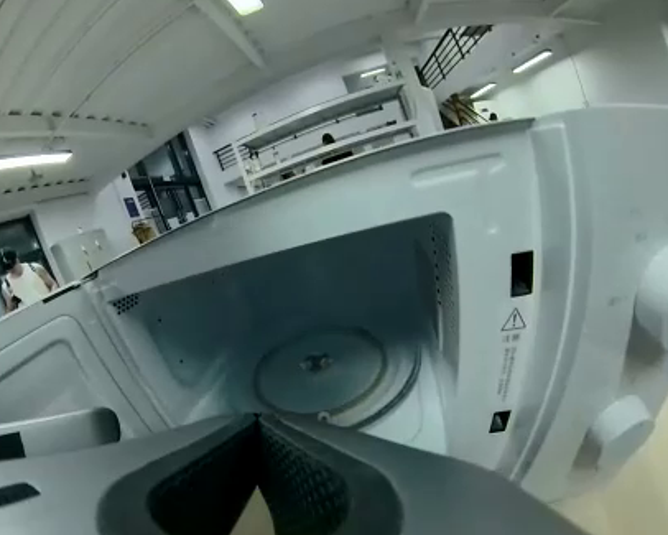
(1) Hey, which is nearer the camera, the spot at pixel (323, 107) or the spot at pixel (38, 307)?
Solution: the spot at pixel (38, 307)
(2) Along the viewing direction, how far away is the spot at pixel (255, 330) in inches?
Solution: 16.3 inches
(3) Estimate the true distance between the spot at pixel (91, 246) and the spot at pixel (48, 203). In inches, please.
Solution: 40.4 inches
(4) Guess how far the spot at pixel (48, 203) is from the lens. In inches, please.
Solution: 86.5 inches
